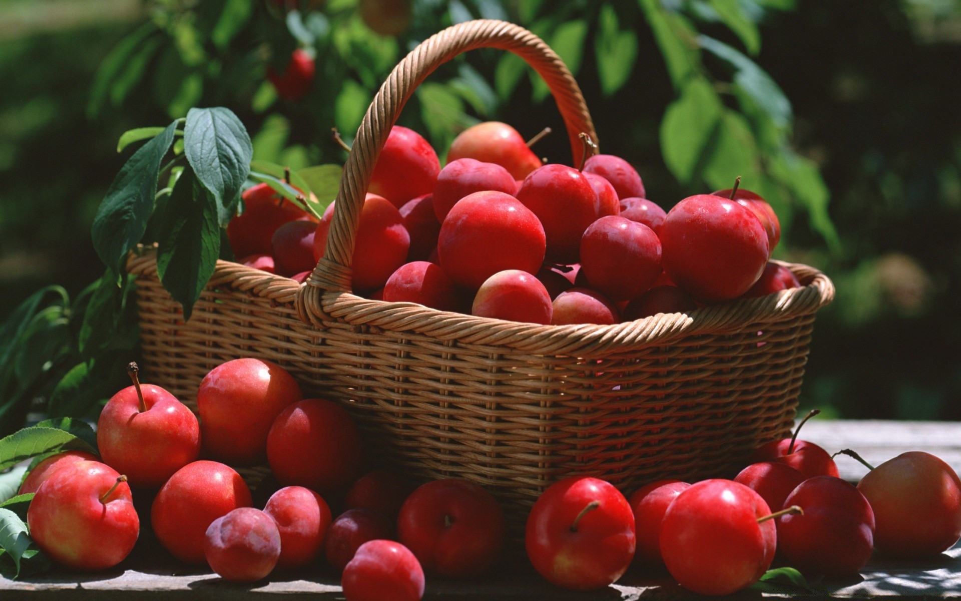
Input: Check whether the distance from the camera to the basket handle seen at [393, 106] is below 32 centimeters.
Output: no
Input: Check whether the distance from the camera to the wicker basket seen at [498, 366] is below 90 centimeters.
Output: yes
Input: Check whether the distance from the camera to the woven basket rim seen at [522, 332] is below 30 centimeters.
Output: no
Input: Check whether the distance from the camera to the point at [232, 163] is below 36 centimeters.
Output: no
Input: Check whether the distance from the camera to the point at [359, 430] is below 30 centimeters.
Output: no
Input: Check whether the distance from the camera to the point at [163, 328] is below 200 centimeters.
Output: yes
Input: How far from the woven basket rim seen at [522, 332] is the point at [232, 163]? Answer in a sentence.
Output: The point at [232, 163] and the woven basket rim seen at [522, 332] are 18.6 centimeters apart.
